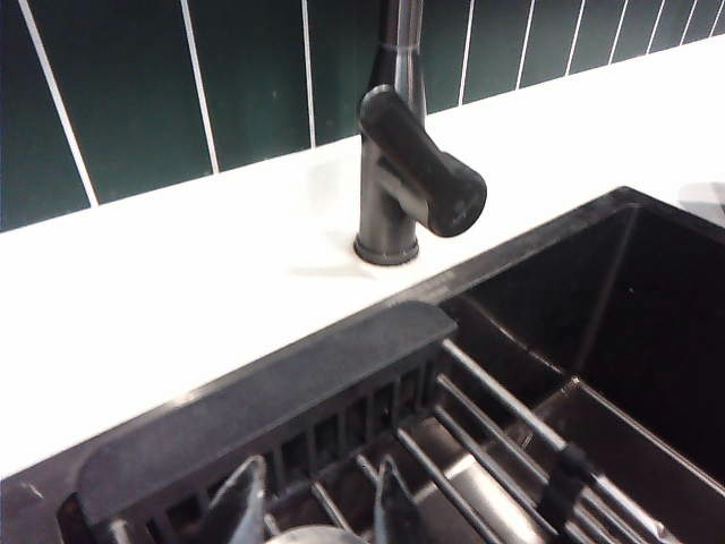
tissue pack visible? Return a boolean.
false
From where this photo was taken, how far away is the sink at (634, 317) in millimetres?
469
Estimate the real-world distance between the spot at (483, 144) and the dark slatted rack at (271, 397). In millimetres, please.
333
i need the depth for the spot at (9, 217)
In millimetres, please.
289
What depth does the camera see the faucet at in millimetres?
312
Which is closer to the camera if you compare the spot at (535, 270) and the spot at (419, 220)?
spot at (419, 220)
